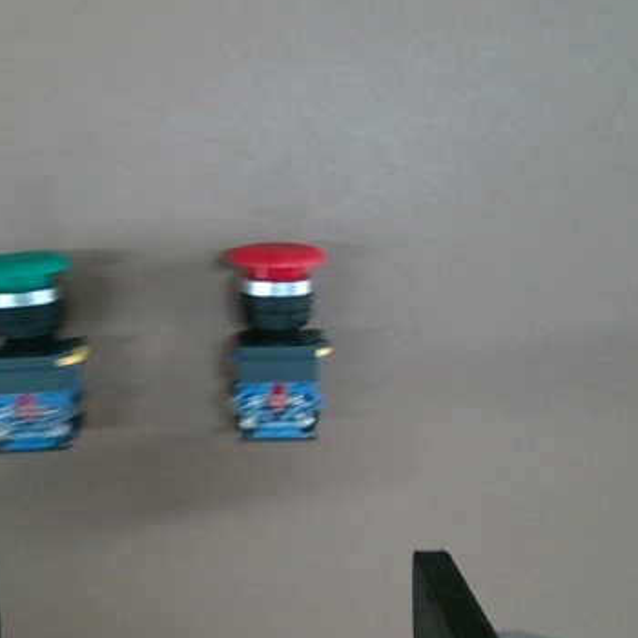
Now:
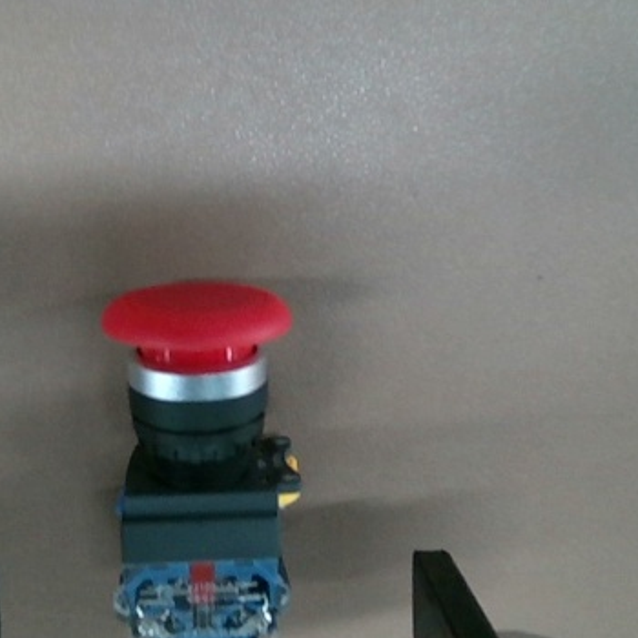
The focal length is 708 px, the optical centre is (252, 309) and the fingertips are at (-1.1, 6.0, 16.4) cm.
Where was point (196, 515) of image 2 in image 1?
[275, 358]
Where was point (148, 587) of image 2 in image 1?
[250, 397]
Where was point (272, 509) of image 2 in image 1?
[315, 356]
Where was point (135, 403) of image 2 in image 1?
[242, 299]
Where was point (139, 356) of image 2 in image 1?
[244, 274]
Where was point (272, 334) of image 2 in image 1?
[314, 263]
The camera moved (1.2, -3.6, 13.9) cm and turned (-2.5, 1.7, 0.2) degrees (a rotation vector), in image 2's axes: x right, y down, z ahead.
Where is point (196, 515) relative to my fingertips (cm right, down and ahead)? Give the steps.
Same point in image 1: (275, 358)
Lens distortion: small
With the camera's turn undone = (275, 358) rotated by (2.5, -1.7, -0.2) degrees = (254, 327)
Shift in y = 327 - 515 = -188 px
Pixels from centre = 327 - 309 = 18 px
Depth = (focal length · move down - pixels from centre · move ahead) / shift = (708 · (-3.6) - 18 · 13.9) / (-188) = (-2548.8 - 250.2) / (-188) = -2799 / (-188) = 14.9 cm
Right of the camera = (x - centre x) · depth / focal length = (196 - 252) · 14.9 / 708 = -1.2 cm
Down from the camera = (y - centre y) · depth / focal length = (515 - 309) · 14.9 / 708 = 4.3 cm
Offset = (right, down, depth) - fingertips = (-1.2, 4.3, 14.9) - (-1.1, 6.0, 16.4) = (-0.1, -1.7, -1.5) cm
Between the fingers? maybe
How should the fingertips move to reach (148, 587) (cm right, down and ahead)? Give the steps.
Same point in image 1: (250, 397)
Lens distortion: small
With the camera's turn undone = (250, 397) rotated by (2.5, -1.7, -0.2) degrees = (229, 366)
Shift in y = 366 - 587 = -221 px
Pixels from centre = 366 - 309 = 57 px
Depth = (focal length · move down - pixels from centre · move ahead) / shift = (708 · (-3.6) - 57 · 13.9) / (-221) = (-2548.8 - 792.3) / (-221) = -3341.1 / (-221) = 15.1 cm
Right of the camera = (x - centre x) · depth / focal length = (148 - 252) · 15.1 / 708 = -2.2 cm
Down from the camera = (y - centre y) · depth / focal length = (587 - 309) · 15.1 / 708 = 5.9 cm
Offset = (right, down, depth) - fingertips = (-2.2, 5.9, 15.1) - (-1.1, 6.0, 16.4) = (-1.1, -0.1, -1.3) cm
Between the fingers? yes
